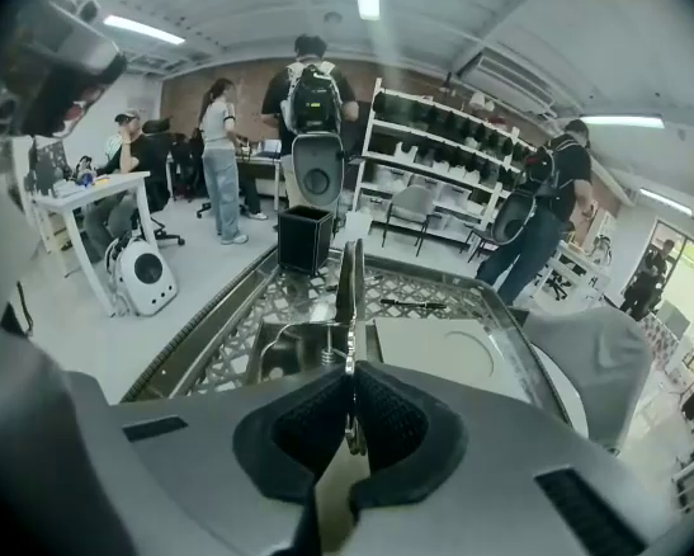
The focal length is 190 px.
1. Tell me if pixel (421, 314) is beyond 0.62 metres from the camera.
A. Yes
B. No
B
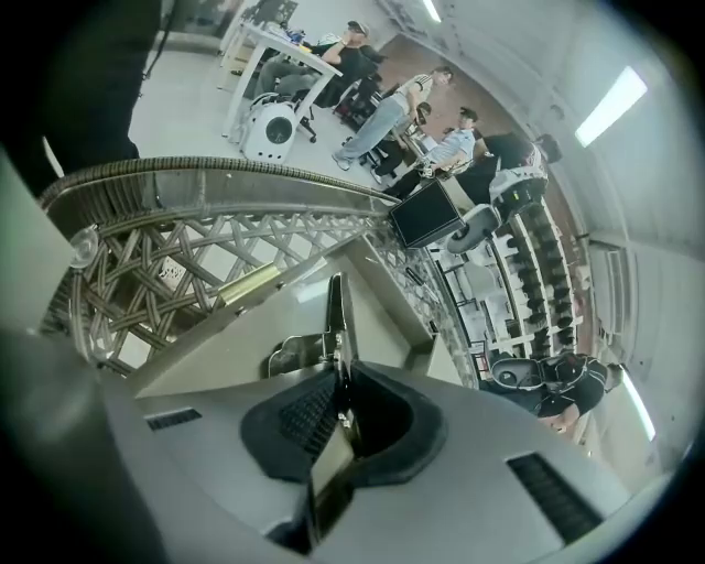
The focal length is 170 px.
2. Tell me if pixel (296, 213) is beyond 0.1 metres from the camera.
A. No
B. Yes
B
